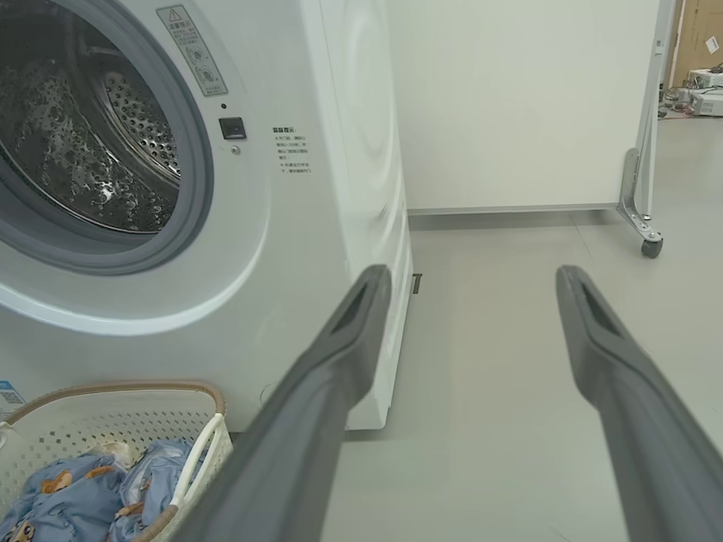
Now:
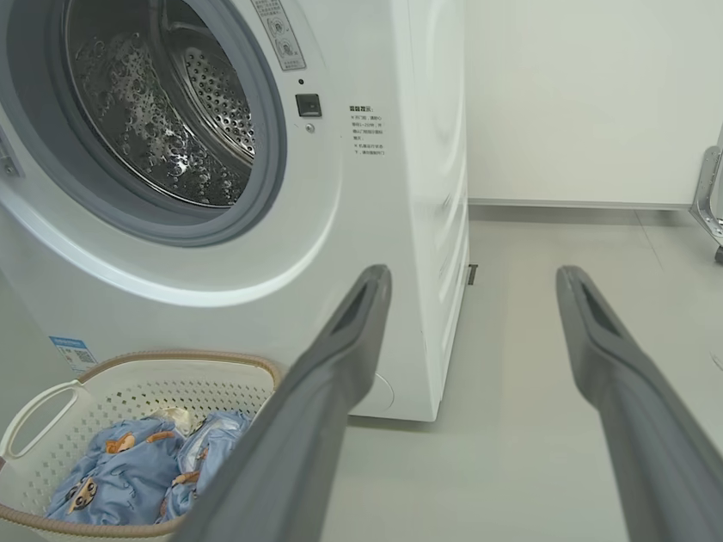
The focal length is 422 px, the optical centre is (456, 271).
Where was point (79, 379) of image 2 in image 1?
[7, 421]
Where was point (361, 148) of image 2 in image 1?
[287, 167]
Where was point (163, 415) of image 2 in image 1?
[101, 450]
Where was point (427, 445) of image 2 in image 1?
[378, 452]
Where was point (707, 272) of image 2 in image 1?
[636, 265]
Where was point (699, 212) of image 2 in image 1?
[625, 209]
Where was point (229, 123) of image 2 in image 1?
[155, 147]
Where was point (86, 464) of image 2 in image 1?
[21, 507]
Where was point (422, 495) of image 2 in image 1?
[376, 501]
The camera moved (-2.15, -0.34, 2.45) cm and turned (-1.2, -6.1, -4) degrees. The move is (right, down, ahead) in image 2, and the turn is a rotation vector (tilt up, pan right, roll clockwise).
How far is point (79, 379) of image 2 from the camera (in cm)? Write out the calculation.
Match in image 1: (7, 421)
Lens distortion: too large to triangulate
Depth by eye ~ 52.0 cm
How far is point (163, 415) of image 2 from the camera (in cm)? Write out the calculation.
Match in image 1: (101, 450)
Lens distortion: too large to triangulate
Depth by eye ~ 57.9 cm
